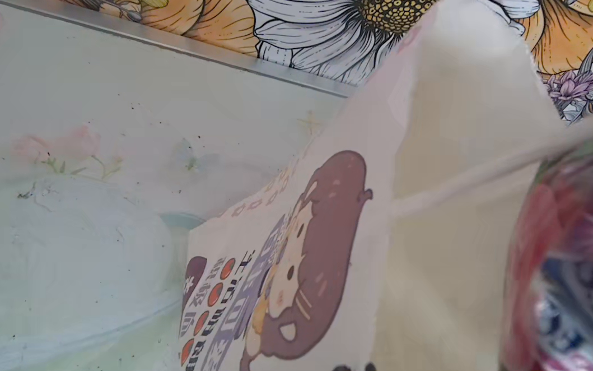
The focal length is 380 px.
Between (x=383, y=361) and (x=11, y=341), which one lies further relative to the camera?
(x=11, y=341)

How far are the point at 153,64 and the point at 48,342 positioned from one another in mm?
264

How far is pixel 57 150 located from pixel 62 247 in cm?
8.4

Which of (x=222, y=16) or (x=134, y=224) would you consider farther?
(x=222, y=16)

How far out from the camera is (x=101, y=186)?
367 mm

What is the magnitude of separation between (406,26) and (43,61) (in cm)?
38.7

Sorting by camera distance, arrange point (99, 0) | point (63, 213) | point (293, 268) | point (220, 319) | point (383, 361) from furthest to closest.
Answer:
point (99, 0), point (63, 213), point (383, 361), point (220, 319), point (293, 268)

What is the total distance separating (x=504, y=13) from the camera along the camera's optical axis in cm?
42.4

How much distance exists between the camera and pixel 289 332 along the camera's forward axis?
0.129 m

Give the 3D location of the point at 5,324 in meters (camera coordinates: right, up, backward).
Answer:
(-0.202, -0.092, -0.308)

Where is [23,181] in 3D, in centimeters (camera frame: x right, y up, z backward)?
(-22.0, 0.4, -35.1)

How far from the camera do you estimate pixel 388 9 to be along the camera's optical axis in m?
0.432

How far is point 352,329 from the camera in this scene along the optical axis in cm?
10.1

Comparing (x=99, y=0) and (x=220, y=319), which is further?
(x=99, y=0)

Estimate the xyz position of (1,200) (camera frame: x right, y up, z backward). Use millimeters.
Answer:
(-228, -10, -341)

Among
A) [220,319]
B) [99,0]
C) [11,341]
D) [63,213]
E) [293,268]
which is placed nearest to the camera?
[293,268]

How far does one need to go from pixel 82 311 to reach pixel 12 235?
7.8cm

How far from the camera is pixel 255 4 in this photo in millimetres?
441

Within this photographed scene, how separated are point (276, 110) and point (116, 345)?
27.1 cm

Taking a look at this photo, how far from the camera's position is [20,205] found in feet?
1.126

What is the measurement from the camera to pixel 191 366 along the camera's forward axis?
20.0 centimetres

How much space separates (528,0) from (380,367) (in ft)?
1.393

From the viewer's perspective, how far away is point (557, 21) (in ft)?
1.398
